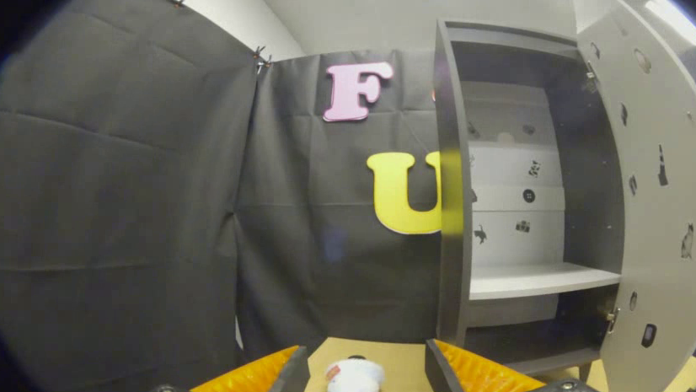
Question: Check whether the white plush toy near (353, 385) lies at a greater depth than the point at (556, 170). True or false?
Answer: False

Question: The point at (204, 183) vs the point at (490, 217): is the first one farther from the camera? True or false?
Answer: True

Question: Which one is deeper in the image, the point at (157, 285) or the point at (185, 138)?
Answer: The point at (185, 138)

Question: the point at (291, 40) or the point at (307, 335) nearer to camera
Answer: The point at (307, 335)

Question: What distance separates the point at (307, 335) from the point at (185, 138)? Roughly is fine.
Answer: Roughly 974 mm

